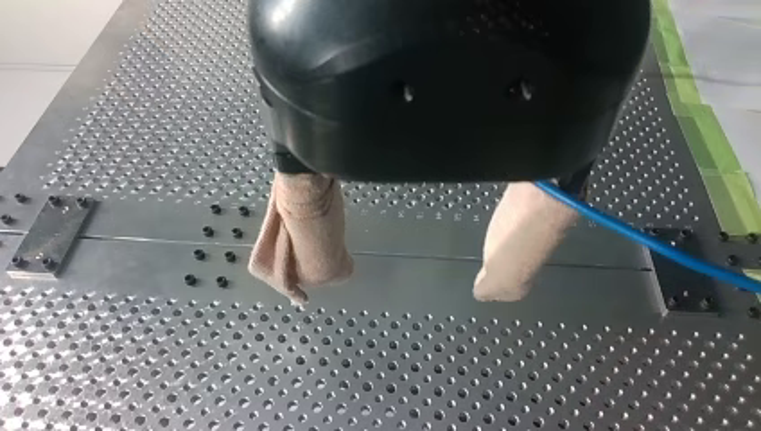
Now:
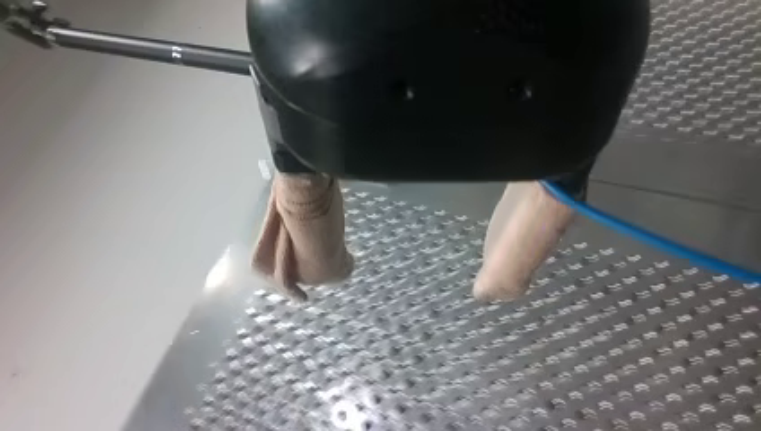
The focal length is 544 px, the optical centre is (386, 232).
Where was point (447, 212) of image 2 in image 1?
[117, 295]
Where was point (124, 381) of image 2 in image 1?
out of view
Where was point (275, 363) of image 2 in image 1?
out of view
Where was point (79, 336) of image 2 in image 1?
out of view
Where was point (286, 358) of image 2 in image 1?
out of view
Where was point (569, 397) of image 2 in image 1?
out of view
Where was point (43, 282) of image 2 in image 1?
out of view
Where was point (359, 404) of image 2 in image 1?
out of view
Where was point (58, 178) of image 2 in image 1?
out of view
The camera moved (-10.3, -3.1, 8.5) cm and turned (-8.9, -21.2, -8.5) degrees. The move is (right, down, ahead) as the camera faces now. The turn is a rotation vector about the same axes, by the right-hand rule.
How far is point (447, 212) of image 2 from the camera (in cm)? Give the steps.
In image 1: (117, 295)
Lens distortion: small
Corrected for the turn = (117, 295) rotated by (8.9, 21.2, 8.5) degrees = (338, 185)
Disparity in x = 338 - 447 = -109 px
Pixels from centre = 338 - 386 = -48 px
Depth = (focal length * move right - pixels from centre * move ahead) / disparity = (544 * (-10.3) - (-48) * 8.5) / (-109) = (-5603.2 - (-408)) / (-109) = -5195.2 / (-109) = 47.7 cm
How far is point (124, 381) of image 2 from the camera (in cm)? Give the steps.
In image 1: out of view, so can't triangulate
Depth: about 46.7 cm
